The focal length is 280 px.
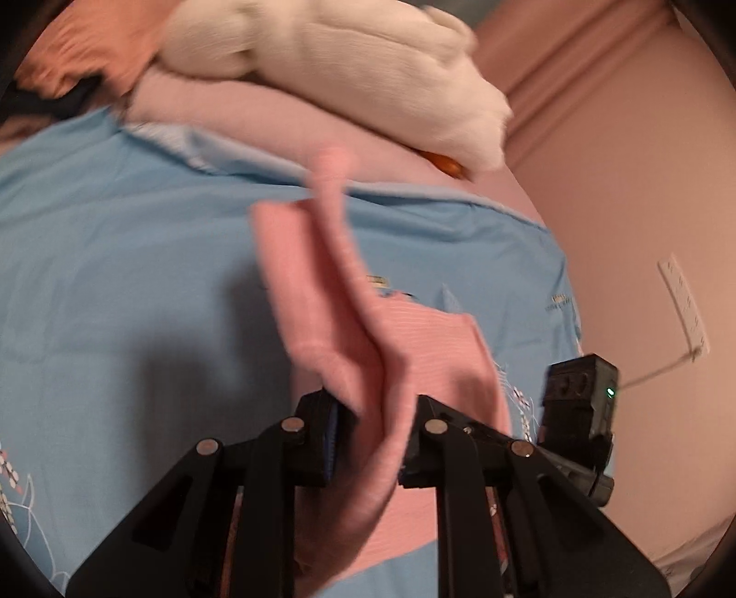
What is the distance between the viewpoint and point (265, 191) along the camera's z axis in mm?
260

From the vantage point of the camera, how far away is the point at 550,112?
0.955 meters

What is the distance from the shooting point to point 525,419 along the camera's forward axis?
0.360 meters

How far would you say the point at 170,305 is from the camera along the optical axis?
18.5 centimetres

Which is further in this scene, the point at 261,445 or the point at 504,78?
the point at 504,78

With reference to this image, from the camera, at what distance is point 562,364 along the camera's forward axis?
182 millimetres

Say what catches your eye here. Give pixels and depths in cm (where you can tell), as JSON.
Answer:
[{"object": "blue floral bedsheet", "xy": [115, 276]}, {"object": "pink ribbed garment", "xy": [350, 322]}, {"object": "pale pink pillow", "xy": [258, 115], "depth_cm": 25.3}, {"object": "outlet strip", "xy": [686, 304]}, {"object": "white plush blanket", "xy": [345, 60], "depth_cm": 21.8}]

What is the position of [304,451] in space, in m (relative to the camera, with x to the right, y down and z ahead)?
(-0.018, 0.042, 0.070)

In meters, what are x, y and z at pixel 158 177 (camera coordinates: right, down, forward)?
(-0.215, -0.127, 0.207)

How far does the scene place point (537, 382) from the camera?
1.392ft

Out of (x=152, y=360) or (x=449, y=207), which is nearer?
(x=152, y=360)

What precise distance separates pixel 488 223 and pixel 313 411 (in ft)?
1.495

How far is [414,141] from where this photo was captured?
34.7 cm

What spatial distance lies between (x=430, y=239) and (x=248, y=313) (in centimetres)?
26.8

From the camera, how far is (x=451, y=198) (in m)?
0.387

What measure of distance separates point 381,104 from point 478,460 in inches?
13.61

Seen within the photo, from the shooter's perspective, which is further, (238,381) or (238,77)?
(238,77)

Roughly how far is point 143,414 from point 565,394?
301mm
